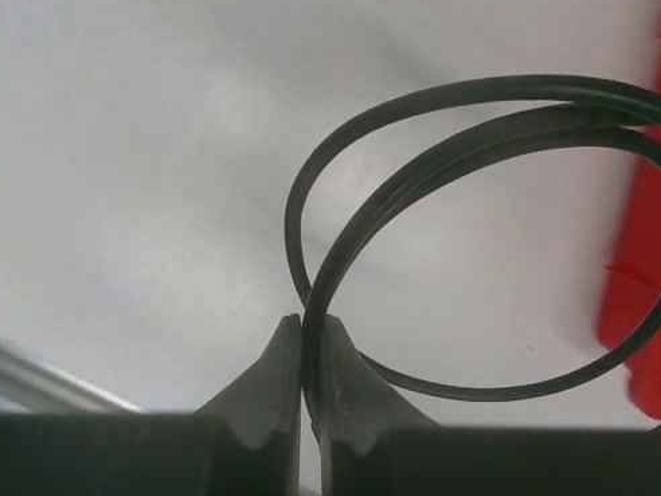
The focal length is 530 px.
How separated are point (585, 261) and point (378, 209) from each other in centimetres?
28.6

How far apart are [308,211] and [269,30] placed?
0.111 m

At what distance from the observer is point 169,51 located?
0.308 meters

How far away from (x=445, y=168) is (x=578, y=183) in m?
0.261

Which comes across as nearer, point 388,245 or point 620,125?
point 620,125

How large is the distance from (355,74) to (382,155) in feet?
0.169

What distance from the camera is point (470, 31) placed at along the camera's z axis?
32.4 cm

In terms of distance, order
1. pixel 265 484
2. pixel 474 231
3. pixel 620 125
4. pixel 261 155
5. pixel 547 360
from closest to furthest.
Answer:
pixel 265 484
pixel 620 125
pixel 261 155
pixel 474 231
pixel 547 360

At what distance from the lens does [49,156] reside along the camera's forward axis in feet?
1.033

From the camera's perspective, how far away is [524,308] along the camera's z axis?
37.4 cm

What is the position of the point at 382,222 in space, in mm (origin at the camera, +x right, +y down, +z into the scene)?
(14, -7, 140)

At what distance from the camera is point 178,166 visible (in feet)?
1.065

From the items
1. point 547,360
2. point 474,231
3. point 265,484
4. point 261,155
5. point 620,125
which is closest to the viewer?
point 265,484

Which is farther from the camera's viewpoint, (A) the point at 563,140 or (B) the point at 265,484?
(A) the point at 563,140

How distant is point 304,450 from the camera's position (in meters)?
0.384

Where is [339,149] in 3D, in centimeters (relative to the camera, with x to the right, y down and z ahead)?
(0.5, -5.8, 31.5)

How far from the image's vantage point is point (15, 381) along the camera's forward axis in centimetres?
34.8

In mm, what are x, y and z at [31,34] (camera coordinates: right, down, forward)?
(-171, -122, 297)

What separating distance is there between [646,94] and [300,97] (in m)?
0.228

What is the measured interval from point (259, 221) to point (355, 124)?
0.086 meters

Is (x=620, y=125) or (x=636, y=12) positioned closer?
(x=620, y=125)

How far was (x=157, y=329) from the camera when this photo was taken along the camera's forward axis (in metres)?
0.350

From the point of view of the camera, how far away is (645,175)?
1.092ft
